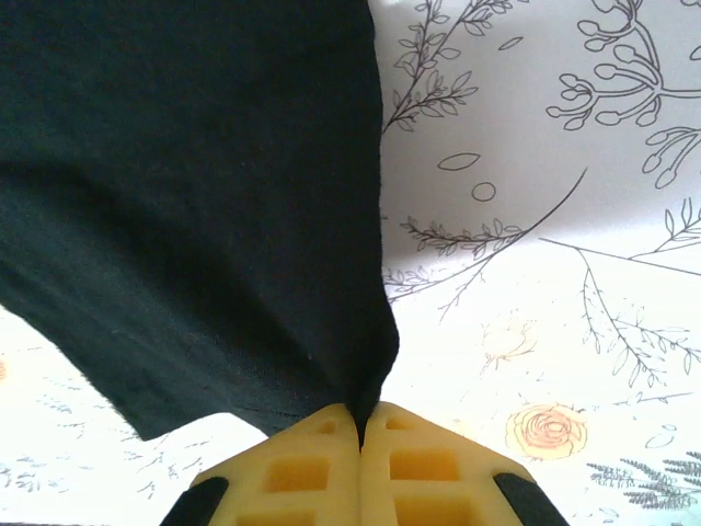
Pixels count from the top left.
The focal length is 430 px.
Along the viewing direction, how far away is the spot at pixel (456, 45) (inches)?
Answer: 4.3 inches.
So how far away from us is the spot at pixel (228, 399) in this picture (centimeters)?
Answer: 17.4 centimeters.
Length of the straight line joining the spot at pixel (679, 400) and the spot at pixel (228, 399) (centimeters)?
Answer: 15.7 centimeters.
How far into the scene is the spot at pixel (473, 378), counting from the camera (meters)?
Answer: 0.143 meters.
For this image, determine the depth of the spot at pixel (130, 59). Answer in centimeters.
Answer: 12.8 centimeters.
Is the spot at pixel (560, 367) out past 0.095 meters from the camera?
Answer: Yes.
